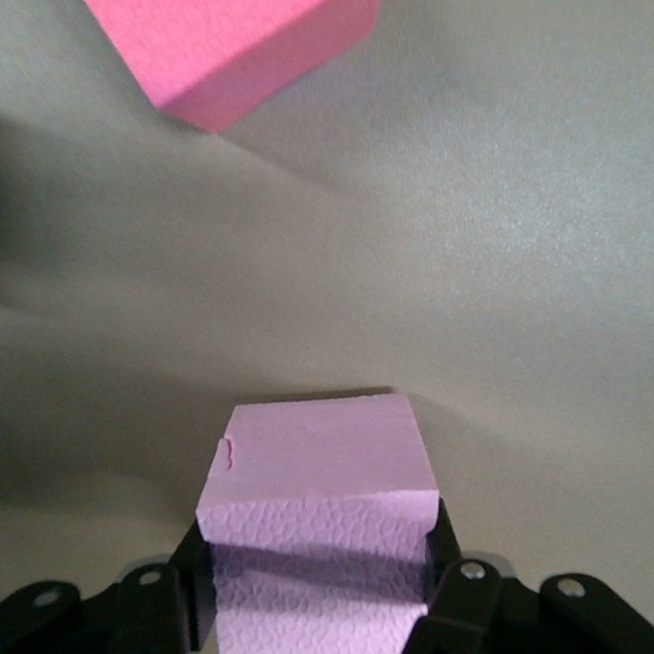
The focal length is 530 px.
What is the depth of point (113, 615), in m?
0.102
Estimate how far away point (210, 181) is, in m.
0.173
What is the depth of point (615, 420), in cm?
20.3
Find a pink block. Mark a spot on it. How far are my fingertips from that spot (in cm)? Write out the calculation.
Where the fingertips would meet: at (325, 521), depth ≈ 16.4 cm
Pink block: at (319, 500), depth ≈ 12.5 cm
Ahead = object depth - fingertip depth = 12.5 - 16.4 = -3.9 cm
Right of the fingertips ≈ 0.1 cm
Down from the fingertips ≈ -1.9 cm
Distance = √(ahead² + right² + down²) = √((-3.9)² + 0.1² + (-1.9)²) = 4.3 cm
